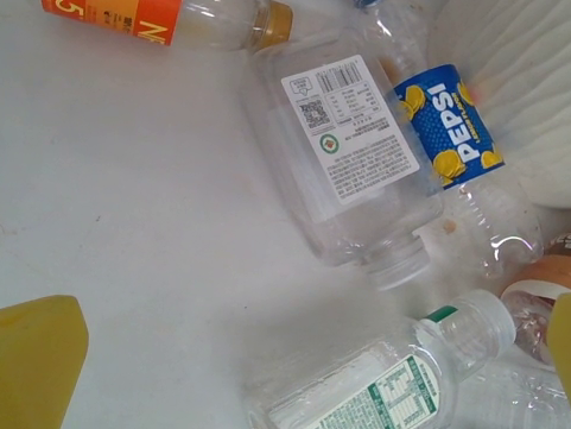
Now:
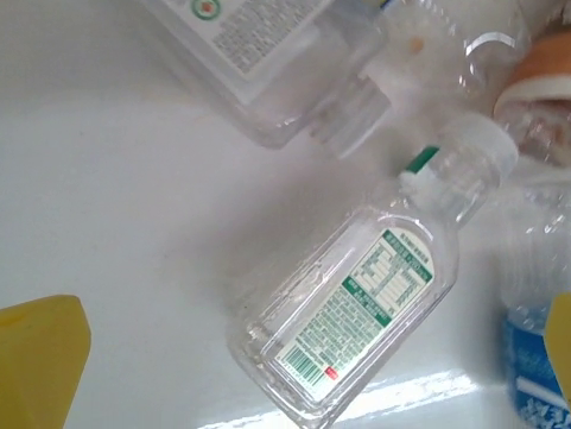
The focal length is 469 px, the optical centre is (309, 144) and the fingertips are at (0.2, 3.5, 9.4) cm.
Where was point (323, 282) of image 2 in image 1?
[354, 380]
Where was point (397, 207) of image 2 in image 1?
[420, 342]
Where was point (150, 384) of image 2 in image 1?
out of view
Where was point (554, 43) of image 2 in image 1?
[556, 260]
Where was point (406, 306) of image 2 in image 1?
[411, 427]
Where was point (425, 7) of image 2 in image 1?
[469, 201]
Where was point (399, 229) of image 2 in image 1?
[420, 359]
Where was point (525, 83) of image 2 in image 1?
[530, 283]
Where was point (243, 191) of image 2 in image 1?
[290, 291]
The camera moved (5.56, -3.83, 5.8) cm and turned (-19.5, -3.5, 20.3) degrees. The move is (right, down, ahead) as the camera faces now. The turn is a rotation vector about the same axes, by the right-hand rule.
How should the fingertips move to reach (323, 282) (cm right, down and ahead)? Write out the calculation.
In image 1: (354, 380)
Lens distortion: small
Without the rotation = (354, 380) rotated by (19.5, 3.5, -20.3) degrees = (423, 176)
Parallax in y = 176 - 282 = -106 px
Pixels from centre = 176 - 144 = 32 px
Depth = (focal length * move down - pixels from centre * move ahead) / parallax = (469 * (-3.83) - 32 * 5.8) / (-106) = (-1796.27 - 185.6) / (-106) = -1981.87 / (-106) = 18.7 cm
Right of the camera = (x - centre x) * depth / focal length = (323 - 309) * 18.7 / 469 = 0.6 cm
Down from the camera = (y - centre y) * depth / focal length = (282 - 144) * 18.7 / 469 = 5.5 cm
Offset = (right, down, depth) - fingertips = (0.6, 5.5, 18.7) - (0.2, 3.5, 9.4) = (0.4, 2.0, 9.3) cm
Between the fingers? no
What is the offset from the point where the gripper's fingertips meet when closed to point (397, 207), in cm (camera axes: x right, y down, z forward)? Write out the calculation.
In image 1: (420, 342)
Lens distortion: small
Without the rotation = (420, 342) rotated by (19.5, 3.5, -20.3) degrees = (474, 125)
Parallax in y = 125 - 207 = -82 px
Pixels from centre = 125 - 144 = -19 px
Depth = (focal length * move down - pixels from centre * move ahead) / parallax = (469 * (-3.83) - (-19) * 5.8) / (-82) = (-1796.27 - (-110.2)) / (-82) = -1686.07 / (-82) = 20.6 cm
Right of the camera = (x - centre x) * depth / focal length = (397 - 309) * 20.6 / 469 = 3.9 cm
Down from the camera = (y - centre y) * depth / focal length = (207 - 144) * 20.6 / 469 = 2.8 cm
Offset = (right, down, depth) - fingertips = (3.9, 2.8, 20.6) - (0.2, 3.5, 9.4) = (3.7, -0.7, 11.2) cm
Between the fingers? no
